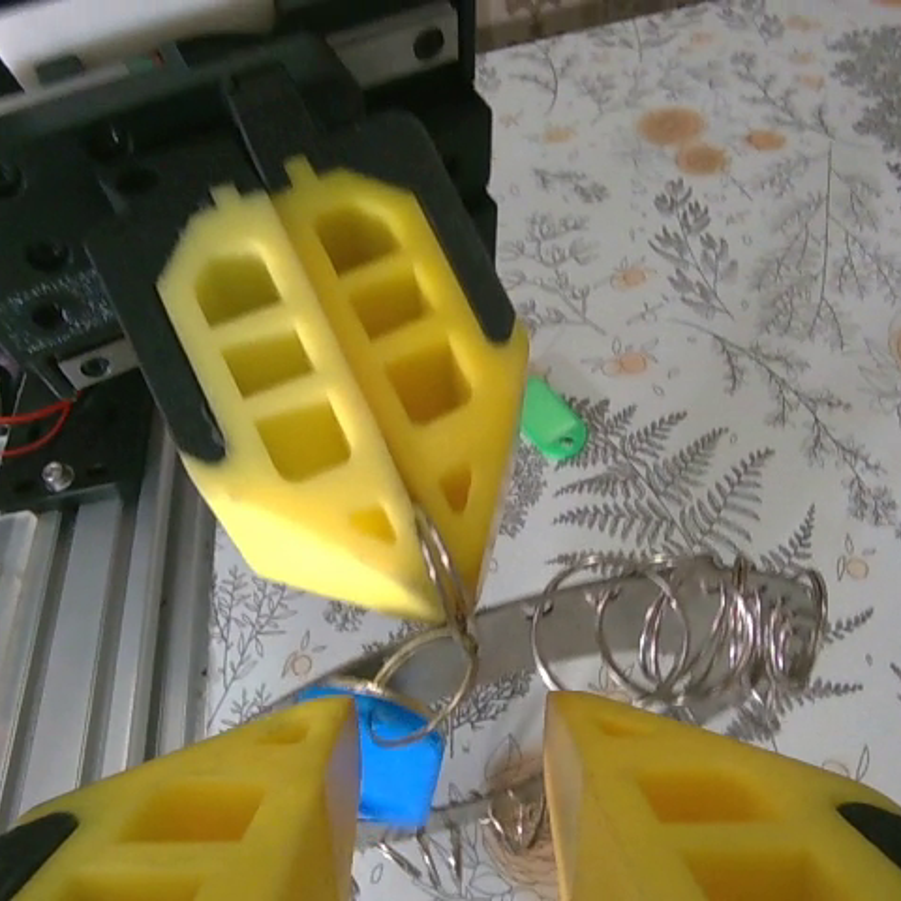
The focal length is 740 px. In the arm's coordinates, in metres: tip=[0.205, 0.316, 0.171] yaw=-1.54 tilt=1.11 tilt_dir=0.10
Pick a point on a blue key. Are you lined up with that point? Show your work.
Blue key: pixel (400, 774)
Spot straight below the gripper: (524, 894)
Offset right in the image ≈ -0.011 m
Offset up in the image ≈ 0.000 m
Image right, in the arm's axes = (cos(yaw), sin(yaw)) = (cos(-1.54), sin(-1.54)) = (0.031, -1.000)
Image up, in the arm's axes = (-sin(yaw), cos(yaw)) = (1.000, 0.031)
Move = offset right × image right + offset up × image up = -0.011 × (0.031, -1.000) + 0.000 × (1.000, 0.031) = (0.000, 0.011) m
New position = tip + move = (0.205, 0.316) + (0.000, 0.011) = (0.205, 0.327) m
Length of the move = √(0.000² + 0.011²) = 0.011 m
Lined up (within 0.02 m)? 0.011 < 0.02, so yes
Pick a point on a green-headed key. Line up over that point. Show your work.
Green-headed key: pixel (550, 417)
Spot straight below the gripper: (524, 894)
Offset right in the image ≈ 0.025 m
Offset up in the image ≈ 0.175 m
Image right, in the arm's axes = (cos(yaw), sin(yaw)) = (cos(-1.54), sin(-1.54)) = (0.031, -1.000)
Image up, in the arm's axes = (-sin(yaw), cos(yaw)) = (1.000, 0.031)
Move = offset right × image right + offset up × image up = 0.025 × (0.031, -1.000) + 0.175 × (1.000, 0.031) = (0.176, -0.020) m
New position = tip + move = (0.205, 0.316) + (0.176, -0.020) = (0.381, 0.296) m
Length of the move = √(0.176² + (-0.020)²) = 0.177 m
Lined up already (within 0.02 m)? 0.177 ≥ 0.02, so no
